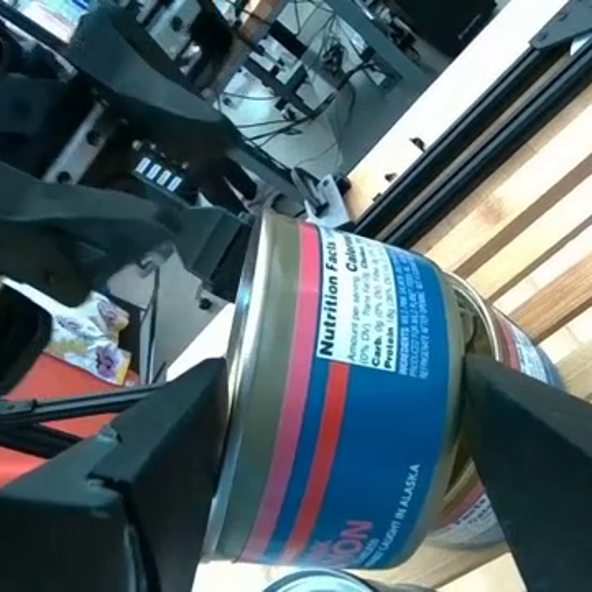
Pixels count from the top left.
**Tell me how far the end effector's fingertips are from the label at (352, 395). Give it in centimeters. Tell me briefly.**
The label at (352, 395) is 1.2 cm away.

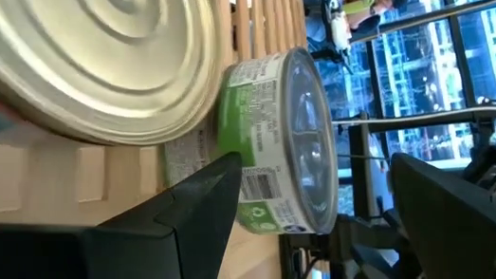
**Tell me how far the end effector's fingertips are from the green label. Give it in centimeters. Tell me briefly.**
The green label is 2.0 cm away.

